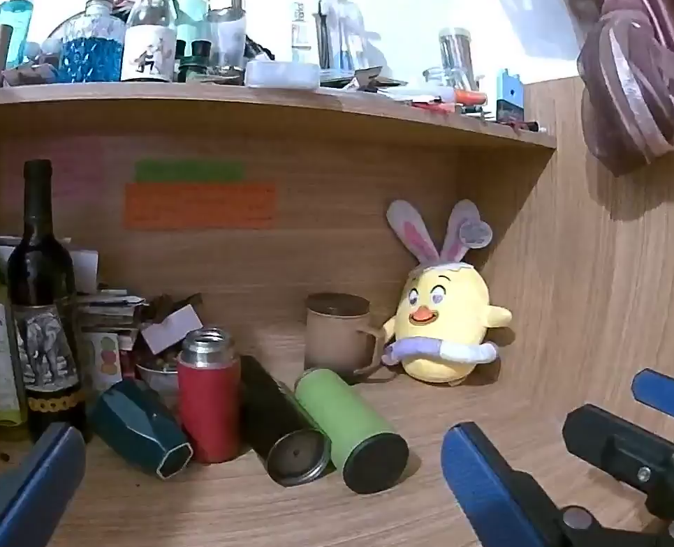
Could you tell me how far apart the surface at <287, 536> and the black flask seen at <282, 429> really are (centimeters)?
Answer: 9.8
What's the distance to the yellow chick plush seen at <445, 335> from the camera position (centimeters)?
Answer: 57.1
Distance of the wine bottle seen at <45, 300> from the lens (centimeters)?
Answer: 32.1
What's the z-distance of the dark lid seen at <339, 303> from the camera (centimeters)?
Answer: 60.3
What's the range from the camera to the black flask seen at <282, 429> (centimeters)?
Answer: 36.2
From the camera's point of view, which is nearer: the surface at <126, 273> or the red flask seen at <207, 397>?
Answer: red flask seen at <207, 397>
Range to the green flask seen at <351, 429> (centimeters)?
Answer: 37.2
